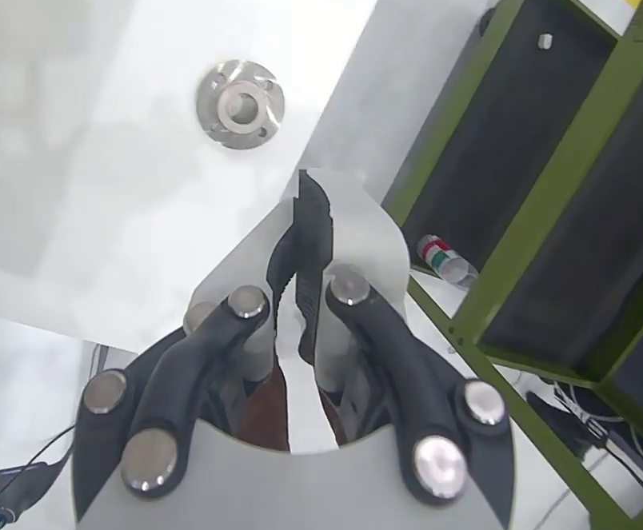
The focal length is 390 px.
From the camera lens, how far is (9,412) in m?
0.614

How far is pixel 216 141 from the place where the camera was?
0.237 m

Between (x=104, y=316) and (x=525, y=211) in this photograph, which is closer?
(x=104, y=316)

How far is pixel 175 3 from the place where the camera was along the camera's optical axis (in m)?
0.195

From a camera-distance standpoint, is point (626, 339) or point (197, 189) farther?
point (626, 339)

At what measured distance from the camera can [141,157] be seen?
23.5cm

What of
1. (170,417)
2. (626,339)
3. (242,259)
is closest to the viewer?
(170,417)

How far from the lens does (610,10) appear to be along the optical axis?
86.5cm

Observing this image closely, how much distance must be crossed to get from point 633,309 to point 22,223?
0.919 m

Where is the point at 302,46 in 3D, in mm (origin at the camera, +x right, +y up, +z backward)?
(-12, 136, -222)

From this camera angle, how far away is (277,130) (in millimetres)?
238

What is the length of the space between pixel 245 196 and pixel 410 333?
0.666ft

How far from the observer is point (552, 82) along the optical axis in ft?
2.589

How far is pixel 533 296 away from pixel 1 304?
2.266ft

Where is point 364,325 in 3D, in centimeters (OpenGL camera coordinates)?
(0.9, -1.2, -8.4)

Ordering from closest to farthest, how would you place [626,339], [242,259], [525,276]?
[242,259], [525,276], [626,339]

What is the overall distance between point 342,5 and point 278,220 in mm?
179

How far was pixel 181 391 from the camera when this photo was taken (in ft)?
0.232

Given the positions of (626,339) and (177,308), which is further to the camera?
(626,339)

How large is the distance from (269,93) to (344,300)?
0.587 feet

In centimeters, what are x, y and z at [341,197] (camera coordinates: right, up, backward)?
(0.5, 1.9, -10.6)

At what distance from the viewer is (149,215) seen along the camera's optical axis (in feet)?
0.835

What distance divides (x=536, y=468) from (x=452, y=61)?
64.88 inches
